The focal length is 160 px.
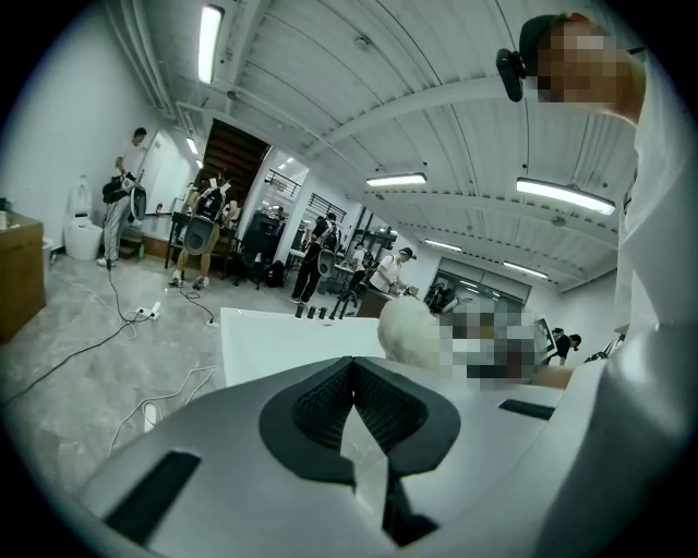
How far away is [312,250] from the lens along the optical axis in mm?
2723

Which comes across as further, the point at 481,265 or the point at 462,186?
the point at 481,265

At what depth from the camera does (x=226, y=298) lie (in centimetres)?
190.8

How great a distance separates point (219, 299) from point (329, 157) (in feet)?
10.509

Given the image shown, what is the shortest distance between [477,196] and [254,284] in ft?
13.699

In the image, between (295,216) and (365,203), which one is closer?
(295,216)

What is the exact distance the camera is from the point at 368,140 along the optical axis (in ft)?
6.766

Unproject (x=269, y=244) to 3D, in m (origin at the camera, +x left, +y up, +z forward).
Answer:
(1.335, 0.531, 2.557)

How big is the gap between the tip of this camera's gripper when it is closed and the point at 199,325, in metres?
1.884

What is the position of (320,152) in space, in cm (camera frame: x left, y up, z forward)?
(60.1, 248.2, 279.7)

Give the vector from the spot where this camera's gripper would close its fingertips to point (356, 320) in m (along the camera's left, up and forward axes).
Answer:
(-0.045, -0.356, 1.372)

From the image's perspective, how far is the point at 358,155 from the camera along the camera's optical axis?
2.557m

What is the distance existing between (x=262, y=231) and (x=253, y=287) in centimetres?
98.4

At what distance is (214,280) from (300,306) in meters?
2.071

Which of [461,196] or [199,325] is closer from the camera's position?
[199,325]

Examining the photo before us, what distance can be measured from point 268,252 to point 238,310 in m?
2.053

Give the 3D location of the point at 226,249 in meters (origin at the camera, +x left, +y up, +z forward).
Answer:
(2.159, 0.480, 2.459)

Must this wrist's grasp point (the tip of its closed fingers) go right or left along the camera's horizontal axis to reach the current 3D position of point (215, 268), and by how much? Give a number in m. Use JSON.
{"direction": "left", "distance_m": 2.491}

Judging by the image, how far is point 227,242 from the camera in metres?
2.447

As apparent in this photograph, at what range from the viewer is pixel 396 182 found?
96.42 inches

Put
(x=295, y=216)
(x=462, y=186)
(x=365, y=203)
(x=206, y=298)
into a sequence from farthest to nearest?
(x=365, y=203) → (x=295, y=216) → (x=462, y=186) → (x=206, y=298)

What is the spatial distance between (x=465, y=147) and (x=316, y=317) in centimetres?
249.8

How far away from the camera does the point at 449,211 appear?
10.296 feet

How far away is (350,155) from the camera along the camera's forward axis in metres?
2.625

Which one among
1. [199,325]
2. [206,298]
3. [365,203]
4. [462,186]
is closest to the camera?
[199,325]

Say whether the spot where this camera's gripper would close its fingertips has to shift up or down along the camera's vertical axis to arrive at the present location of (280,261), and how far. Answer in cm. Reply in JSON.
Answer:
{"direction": "up", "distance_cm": 38.2}

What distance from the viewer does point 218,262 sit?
2537 millimetres
